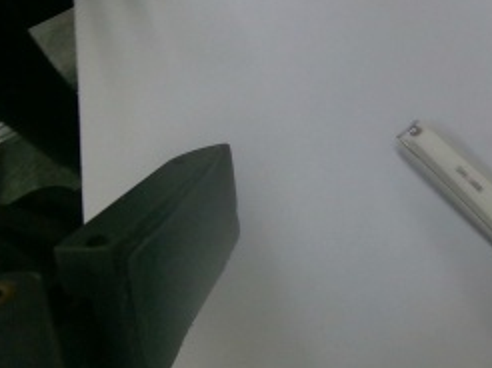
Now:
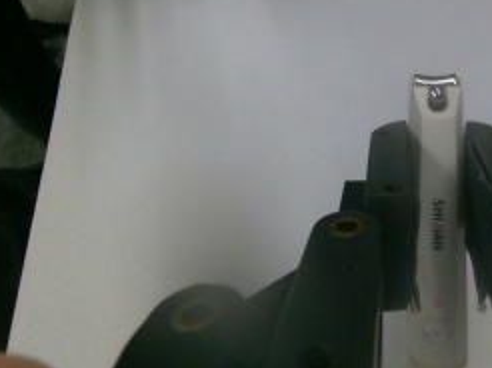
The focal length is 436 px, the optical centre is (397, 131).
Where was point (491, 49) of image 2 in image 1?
out of view
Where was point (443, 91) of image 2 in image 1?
moved
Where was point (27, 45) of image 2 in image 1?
[39, 69]
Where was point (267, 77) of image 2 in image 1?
[278, 9]
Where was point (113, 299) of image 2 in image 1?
hidden
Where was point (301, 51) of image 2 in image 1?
out of view
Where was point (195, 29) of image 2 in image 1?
out of view
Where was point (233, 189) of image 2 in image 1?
[270, 107]
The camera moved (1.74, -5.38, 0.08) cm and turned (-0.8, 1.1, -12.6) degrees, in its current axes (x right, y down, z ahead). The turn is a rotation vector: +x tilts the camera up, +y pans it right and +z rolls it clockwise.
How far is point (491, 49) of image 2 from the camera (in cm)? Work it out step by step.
Match in image 1: out of view, so can't triangulate
Depth ≈ 23.7 cm
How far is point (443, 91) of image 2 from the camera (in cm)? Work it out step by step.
Match in image 1: it moved, so can't triangulate
Depth ≈ 8.7 cm
